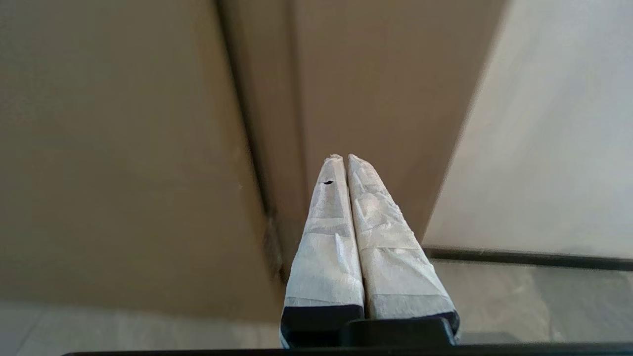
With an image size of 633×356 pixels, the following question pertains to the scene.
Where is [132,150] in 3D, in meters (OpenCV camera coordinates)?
(-0.201, -0.036, 0.348)

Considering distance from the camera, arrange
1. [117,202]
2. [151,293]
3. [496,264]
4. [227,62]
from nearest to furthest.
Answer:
1. [227,62]
2. [117,202]
3. [151,293]
4. [496,264]

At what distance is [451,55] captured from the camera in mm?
305

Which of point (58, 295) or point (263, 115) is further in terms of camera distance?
point (58, 295)

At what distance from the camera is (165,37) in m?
0.257

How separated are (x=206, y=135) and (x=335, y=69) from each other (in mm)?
147

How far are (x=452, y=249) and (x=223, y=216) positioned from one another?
0.654 meters

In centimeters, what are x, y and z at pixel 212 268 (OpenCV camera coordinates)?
(-17.6, 14.4, 53.9)

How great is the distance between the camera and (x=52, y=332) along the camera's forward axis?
74.9 cm

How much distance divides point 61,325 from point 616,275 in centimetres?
136.9

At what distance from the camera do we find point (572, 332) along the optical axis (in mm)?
729

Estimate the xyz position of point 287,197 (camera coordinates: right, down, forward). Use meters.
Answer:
(-0.046, 0.022, 0.496)

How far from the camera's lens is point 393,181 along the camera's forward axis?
1.440 feet

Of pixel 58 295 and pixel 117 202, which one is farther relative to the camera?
pixel 58 295

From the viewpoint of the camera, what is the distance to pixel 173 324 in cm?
74.2

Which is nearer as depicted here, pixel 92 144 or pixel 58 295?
pixel 92 144

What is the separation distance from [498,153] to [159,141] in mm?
564

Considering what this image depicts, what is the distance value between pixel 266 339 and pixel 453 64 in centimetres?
66.8

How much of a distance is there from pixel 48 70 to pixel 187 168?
0.483 ft

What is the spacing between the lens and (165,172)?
370 millimetres

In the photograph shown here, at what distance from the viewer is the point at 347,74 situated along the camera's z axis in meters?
0.329

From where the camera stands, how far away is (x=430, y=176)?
426mm

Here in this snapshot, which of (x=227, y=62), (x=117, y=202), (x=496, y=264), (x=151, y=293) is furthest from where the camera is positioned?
(x=496, y=264)
